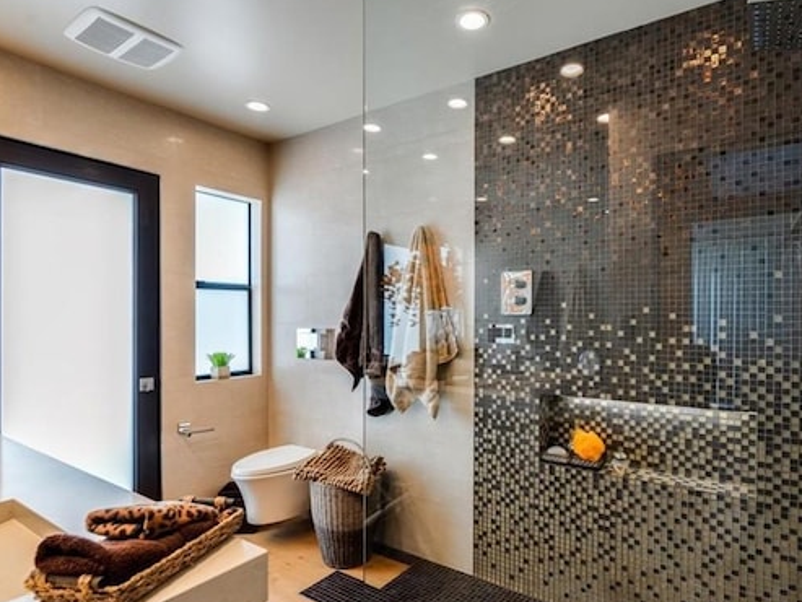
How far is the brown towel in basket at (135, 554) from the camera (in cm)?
73.1
